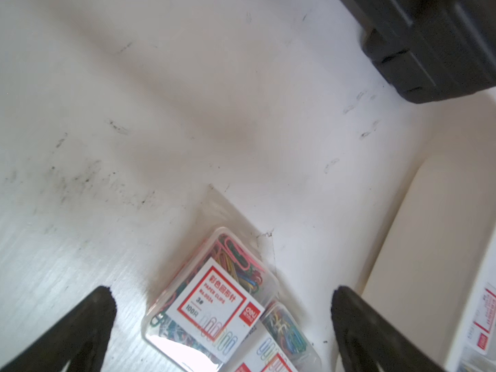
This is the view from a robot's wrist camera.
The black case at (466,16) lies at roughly 12.8 cm from the camera.
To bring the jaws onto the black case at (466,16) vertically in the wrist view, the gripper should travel 10.1 cm up.
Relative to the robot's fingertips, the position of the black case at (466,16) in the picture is higher.
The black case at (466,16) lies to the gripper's right.
